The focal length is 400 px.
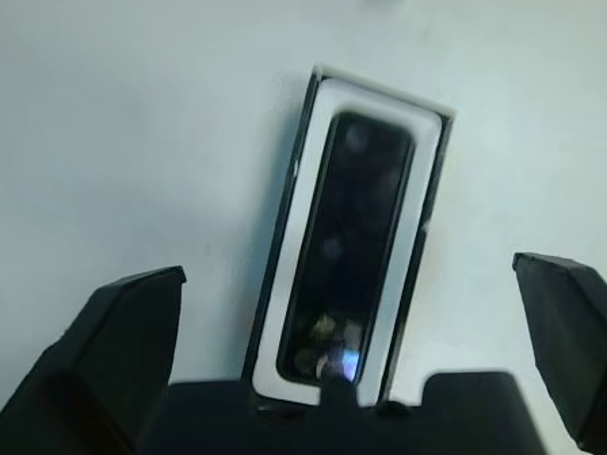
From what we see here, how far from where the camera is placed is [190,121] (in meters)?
0.150

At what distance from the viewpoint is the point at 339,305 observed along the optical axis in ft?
0.419

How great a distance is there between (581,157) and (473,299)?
0.244 feet

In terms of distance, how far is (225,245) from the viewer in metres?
0.148

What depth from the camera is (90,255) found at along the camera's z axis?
145 millimetres

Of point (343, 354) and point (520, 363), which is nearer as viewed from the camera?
point (343, 354)

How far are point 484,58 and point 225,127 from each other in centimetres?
10.2

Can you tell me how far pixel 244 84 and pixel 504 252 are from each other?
0.383 ft

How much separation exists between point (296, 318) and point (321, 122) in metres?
0.062

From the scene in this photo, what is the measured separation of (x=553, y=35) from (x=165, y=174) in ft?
0.520

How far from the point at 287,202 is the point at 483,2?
4.42 inches

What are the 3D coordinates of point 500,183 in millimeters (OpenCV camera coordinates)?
(78, -18, 157)

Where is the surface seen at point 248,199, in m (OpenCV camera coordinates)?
(-0.019, -0.009, 0.150)

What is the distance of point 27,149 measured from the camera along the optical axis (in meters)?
0.146

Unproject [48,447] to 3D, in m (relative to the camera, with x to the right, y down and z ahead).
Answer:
(-0.044, 0.038, 0.069)

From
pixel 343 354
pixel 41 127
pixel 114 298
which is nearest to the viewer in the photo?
pixel 114 298

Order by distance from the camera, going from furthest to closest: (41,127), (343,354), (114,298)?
(41,127) → (343,354) → (114,298)

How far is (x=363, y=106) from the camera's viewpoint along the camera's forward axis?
13.2cm

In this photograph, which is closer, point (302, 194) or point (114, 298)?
point (114, 298)

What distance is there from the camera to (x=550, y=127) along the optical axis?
0.159 meters

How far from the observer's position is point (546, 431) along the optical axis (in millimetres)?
149

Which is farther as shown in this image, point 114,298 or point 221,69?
point 221,69

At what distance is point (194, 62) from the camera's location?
15.2 cm
